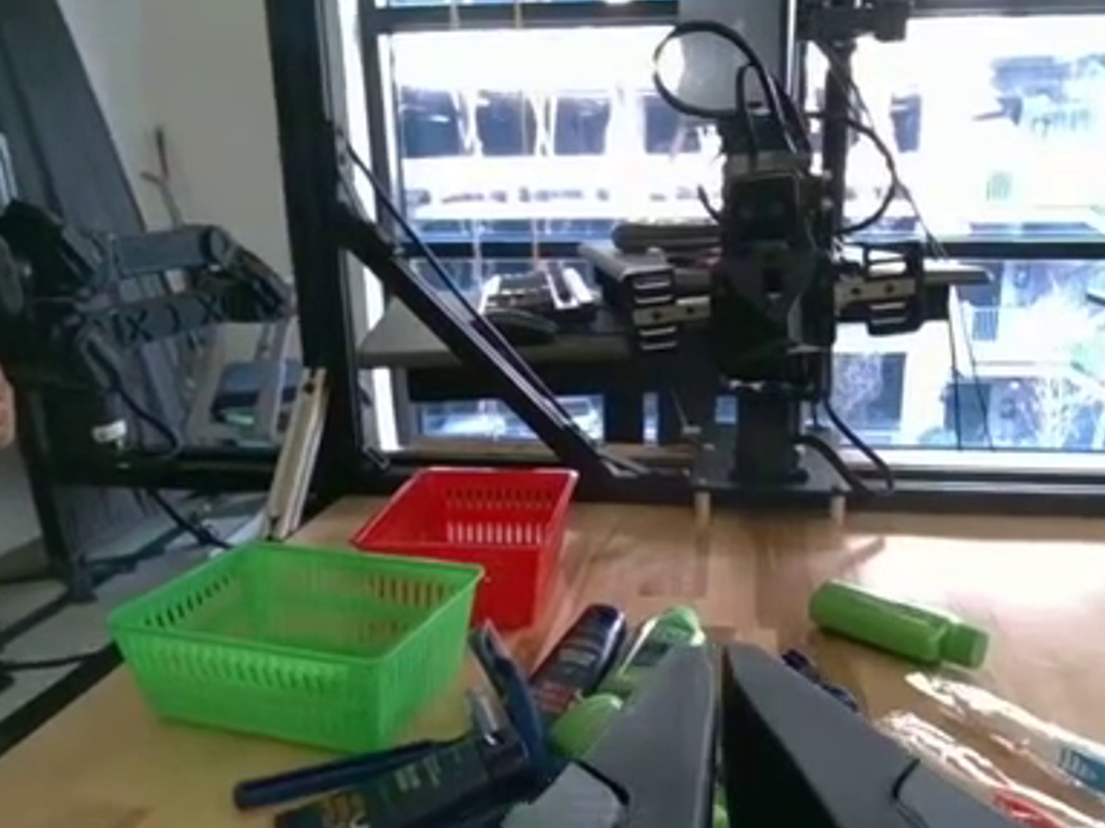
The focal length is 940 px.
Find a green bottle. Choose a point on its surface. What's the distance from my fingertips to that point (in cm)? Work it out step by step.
Where the fingertips would meet: at (731, 674), depth ≈ 10.9 cm
Green bottle: at (913, 630), depth ≈ 50.8 cm
Ahead = object depth − fingertip depth = 50.8 − 10.9 = 39.9 cm
Right of the fingertips ≈ 13.7 cm
Down from the fingertips ≈ 4.4 cm
Total distance = √(ahead² + right² + down²) = √(39.9² + 13.7² + 4.4²) = 42.4 cm
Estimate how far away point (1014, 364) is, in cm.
353.0
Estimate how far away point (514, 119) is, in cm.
349.4
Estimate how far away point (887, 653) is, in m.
0.521
